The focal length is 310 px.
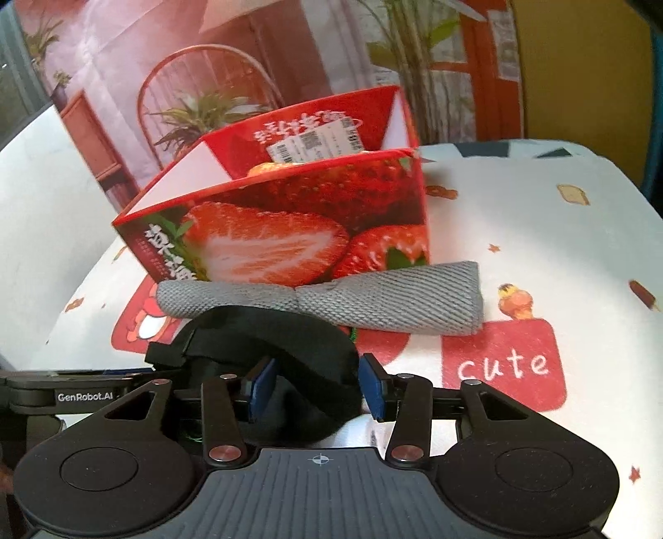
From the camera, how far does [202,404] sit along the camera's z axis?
7.6 cm

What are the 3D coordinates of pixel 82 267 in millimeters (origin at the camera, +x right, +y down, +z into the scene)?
(-1047, -99, 1078)

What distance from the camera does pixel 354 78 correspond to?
54.5 centimetres

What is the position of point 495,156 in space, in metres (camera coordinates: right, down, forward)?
(0.279, -0.209, 0.397)

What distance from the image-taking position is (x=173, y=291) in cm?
28.2

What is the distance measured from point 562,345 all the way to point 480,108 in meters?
0.547

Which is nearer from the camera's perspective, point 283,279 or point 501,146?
point 283,279

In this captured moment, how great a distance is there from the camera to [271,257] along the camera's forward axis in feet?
0.909

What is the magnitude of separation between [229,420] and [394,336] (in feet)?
0.637

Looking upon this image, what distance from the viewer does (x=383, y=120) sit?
0.378 meters

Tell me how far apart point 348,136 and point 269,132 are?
0.118 metres

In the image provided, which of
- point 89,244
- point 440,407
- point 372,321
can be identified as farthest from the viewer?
point 89,244

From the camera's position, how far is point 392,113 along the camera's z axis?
0.364m

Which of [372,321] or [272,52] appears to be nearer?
[372,321]

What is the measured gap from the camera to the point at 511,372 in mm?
189

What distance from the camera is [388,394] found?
0.313 ft

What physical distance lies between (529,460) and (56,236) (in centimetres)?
148.5

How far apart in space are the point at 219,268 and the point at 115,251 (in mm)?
434

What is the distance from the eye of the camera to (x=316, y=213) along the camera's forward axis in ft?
0.763

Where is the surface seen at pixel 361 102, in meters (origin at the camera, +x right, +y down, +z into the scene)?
(0.058, -0.254, 0.362)

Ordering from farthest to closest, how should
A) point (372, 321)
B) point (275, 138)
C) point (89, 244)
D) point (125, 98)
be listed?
point (89, 244)
point (125, 98)
point (275, 138)
point (372, 321)

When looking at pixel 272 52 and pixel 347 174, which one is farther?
pixel 272 52

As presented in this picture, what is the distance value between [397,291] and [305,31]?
0.596 m
